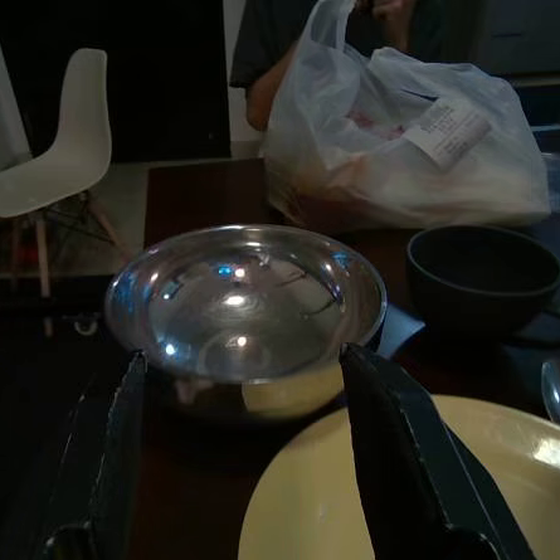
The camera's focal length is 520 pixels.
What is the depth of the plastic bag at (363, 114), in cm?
48.9
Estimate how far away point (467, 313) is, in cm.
31.6
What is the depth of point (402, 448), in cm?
7.5
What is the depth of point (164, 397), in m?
0.28
